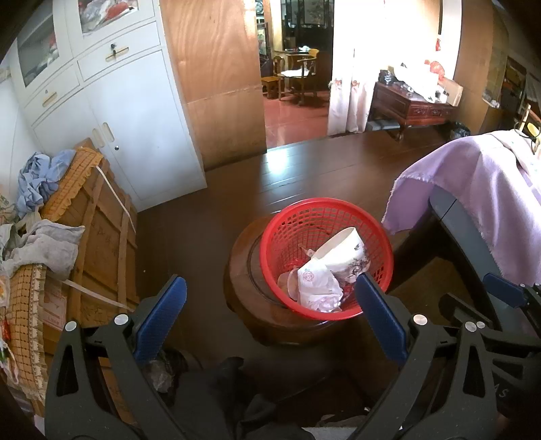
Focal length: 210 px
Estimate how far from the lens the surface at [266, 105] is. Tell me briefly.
Roughly 2.44m.
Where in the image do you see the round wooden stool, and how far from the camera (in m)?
[250, 291], 0.43m
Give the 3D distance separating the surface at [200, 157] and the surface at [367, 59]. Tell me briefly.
About 1.56m.
